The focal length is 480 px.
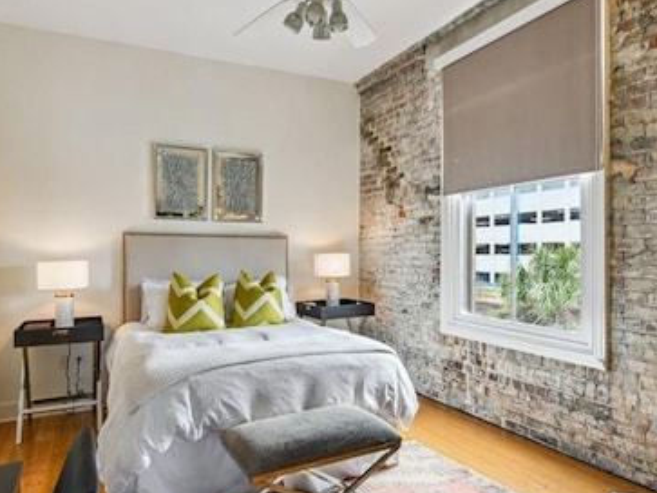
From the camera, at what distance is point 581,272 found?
2901 millimetres

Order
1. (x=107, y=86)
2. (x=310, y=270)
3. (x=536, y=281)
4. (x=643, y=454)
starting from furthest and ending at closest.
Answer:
(x=310, y=270)
(x=107, y=86)
(x=536, y=281)
(x=643, y=454)

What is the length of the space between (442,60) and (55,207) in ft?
10.7

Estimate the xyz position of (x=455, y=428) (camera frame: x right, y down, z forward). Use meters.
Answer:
(0.90, 1.30, 3.44)

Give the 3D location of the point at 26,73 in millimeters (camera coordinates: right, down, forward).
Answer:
(-2348, -1334, 3729)

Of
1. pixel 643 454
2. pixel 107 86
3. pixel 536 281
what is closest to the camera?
pixel 643 454

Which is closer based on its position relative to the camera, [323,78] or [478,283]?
[478,283]

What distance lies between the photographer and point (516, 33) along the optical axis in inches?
128

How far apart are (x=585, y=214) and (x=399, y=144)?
199cm

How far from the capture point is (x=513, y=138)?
3278 mm

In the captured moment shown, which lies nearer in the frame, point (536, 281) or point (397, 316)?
point (536, 281)

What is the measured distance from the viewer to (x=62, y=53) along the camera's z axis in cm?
385

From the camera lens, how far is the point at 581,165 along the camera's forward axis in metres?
2.84

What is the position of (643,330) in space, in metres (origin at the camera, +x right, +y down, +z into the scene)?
(1.63, 0.44, 2.55)

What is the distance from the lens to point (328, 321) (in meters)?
4.80

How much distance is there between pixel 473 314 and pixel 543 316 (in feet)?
2.07

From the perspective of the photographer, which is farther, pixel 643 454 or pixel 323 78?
pixel 323 78

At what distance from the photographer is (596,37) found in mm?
2787

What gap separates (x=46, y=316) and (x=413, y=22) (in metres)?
3.67

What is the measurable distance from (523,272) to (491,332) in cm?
48

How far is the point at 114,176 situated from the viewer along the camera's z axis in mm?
4008

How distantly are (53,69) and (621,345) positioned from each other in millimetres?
4389

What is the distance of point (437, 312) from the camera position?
13.1 feet
